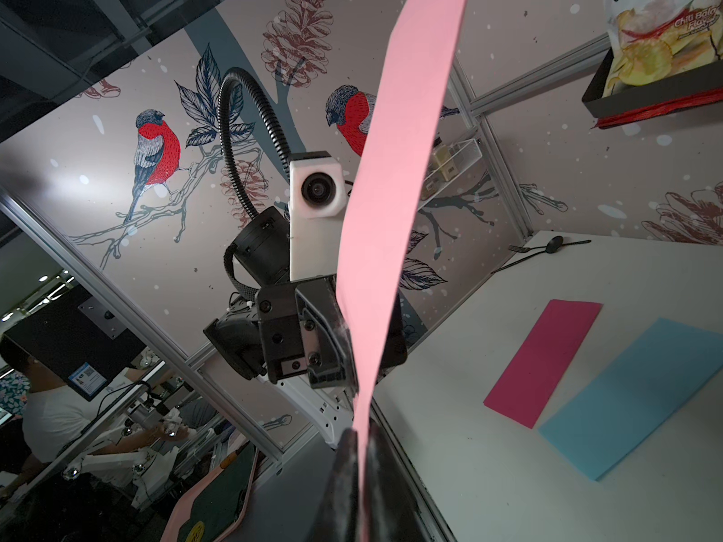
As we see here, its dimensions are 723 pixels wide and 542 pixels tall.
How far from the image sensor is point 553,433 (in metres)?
0.517

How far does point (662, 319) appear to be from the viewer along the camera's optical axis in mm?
551

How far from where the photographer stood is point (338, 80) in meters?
0.787

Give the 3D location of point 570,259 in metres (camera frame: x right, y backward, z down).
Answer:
(0.542, -0.797, -0.027)

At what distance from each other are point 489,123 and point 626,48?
48.6cm

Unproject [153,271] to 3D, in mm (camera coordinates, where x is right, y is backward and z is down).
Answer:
(-501, -730, 1)

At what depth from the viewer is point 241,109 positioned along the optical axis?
2.407 ft

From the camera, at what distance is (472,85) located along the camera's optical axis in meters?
0.849

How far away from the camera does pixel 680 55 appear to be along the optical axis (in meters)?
0.391

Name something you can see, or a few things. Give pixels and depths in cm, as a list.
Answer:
- magenta sheet (543, 356): 63.5 cm
- blue sheet (640, 398): 48.1 cm

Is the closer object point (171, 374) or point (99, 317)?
point (99, 317)

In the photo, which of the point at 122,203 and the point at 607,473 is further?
the point at 122,203

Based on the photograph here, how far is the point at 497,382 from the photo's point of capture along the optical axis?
25.67 inches

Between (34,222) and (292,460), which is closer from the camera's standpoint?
(34,222)

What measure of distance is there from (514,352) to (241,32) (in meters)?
0.931

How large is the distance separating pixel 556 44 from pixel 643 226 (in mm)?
441

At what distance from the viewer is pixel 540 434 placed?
52.7 cm

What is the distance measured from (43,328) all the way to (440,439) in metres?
0.940
